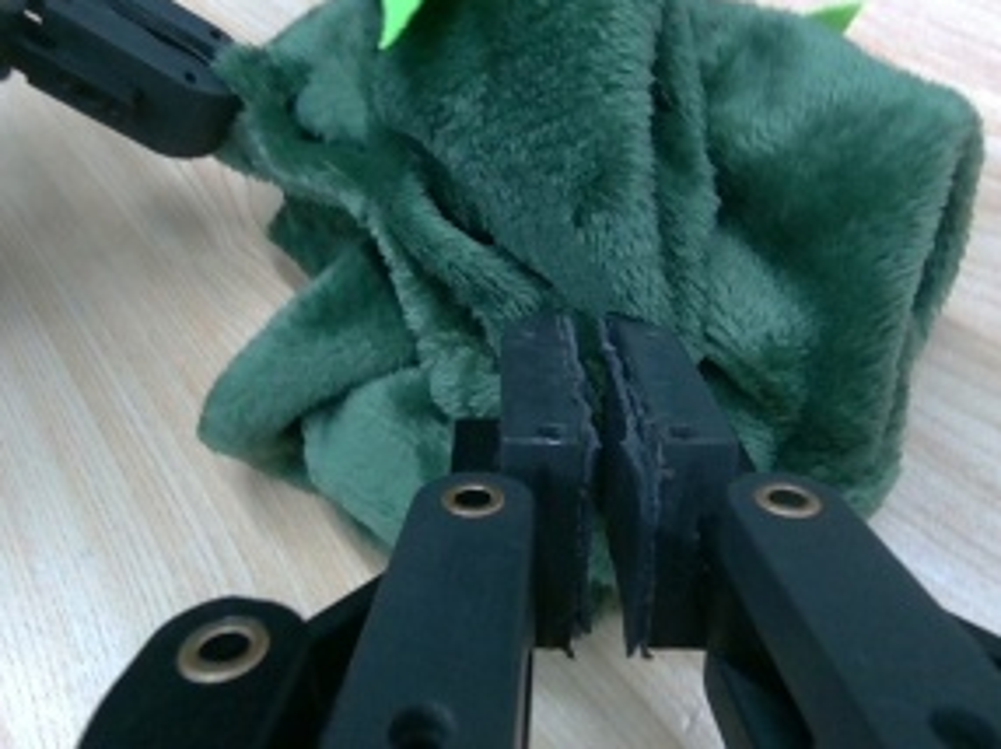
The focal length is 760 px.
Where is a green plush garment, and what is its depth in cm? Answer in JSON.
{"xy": [617, 145], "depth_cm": 11.9}
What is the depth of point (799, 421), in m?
0.124
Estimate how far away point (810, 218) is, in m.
0.118
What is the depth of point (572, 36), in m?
0.120
